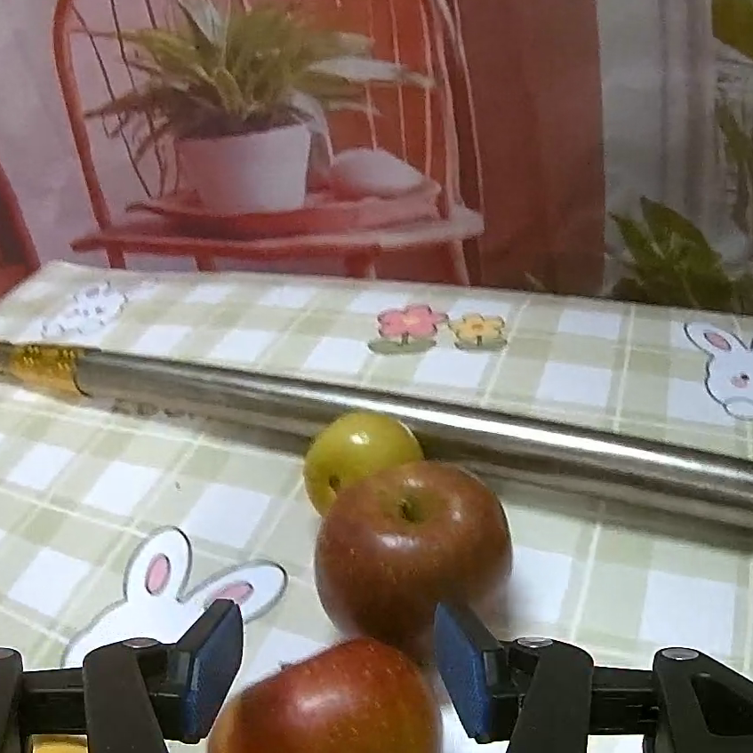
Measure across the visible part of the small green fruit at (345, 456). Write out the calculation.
Real size ≈ 4.4 cm
Opposite edges: (304, 480), (404, 425)
Size in pixels = √((404 - 304)² + (480 - 425)²) = 114 px
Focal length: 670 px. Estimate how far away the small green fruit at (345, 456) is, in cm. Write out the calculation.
Distance = focal length · real size / size in pixels = 670 · 4.4 / 114 = 25.9 cm
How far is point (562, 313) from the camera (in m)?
0.37
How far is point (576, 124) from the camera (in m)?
0.47
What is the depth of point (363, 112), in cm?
52.6
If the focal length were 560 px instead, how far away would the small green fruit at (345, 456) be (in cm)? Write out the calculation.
Distance = focal length · real size / size in pixels = 560 · 4.4 / 114 = 21.6 cm
